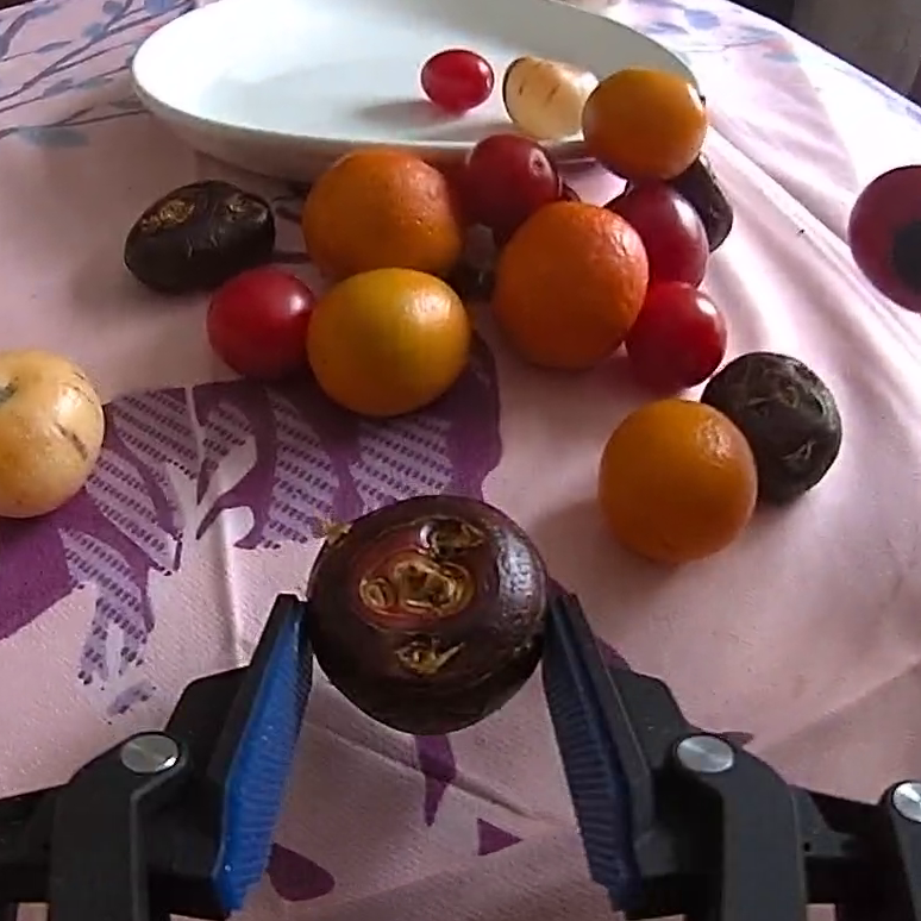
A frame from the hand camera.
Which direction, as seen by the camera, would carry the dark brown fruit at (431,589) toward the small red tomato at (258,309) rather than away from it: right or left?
left

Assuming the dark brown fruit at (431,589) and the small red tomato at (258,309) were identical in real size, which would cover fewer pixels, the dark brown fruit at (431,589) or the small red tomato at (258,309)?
the small red tomato

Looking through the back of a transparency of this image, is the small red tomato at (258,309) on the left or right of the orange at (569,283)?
right

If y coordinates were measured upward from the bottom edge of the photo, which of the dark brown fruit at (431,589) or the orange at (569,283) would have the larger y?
the orange

